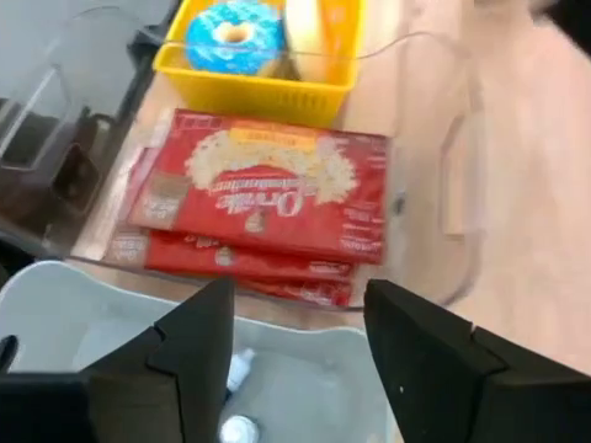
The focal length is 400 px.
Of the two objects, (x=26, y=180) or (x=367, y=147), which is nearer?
(x=26, y=180)

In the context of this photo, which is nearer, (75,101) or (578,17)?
(578,17)

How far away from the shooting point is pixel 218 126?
0.924 feet

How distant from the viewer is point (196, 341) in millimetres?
67

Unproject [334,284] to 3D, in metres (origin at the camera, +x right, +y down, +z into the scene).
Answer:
(0.023, 0.039, 0.248)

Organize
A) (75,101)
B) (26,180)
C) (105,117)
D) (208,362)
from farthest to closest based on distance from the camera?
(105,117), (75,101), (26,180), (208,362)

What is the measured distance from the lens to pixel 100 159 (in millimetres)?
304

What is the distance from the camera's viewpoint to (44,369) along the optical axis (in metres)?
0.221

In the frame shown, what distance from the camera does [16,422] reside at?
0.110 ft

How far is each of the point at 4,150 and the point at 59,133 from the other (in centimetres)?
4.9

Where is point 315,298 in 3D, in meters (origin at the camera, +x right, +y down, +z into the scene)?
(0.012, 0.048, 0.248)

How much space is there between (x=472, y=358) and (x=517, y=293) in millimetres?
242

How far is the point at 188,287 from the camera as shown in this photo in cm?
27.2

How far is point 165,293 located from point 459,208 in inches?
7.55

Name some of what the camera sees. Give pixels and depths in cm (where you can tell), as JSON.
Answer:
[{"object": "pale tray", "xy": [86, 321], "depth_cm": 24.5}, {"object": "yellow basket", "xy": [257, 105], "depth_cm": 31.2}, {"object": "clear plastic bin", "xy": [453, 160]}]

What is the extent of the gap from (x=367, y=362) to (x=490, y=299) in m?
0.124

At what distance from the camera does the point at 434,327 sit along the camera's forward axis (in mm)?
76

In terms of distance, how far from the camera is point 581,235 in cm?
29.5
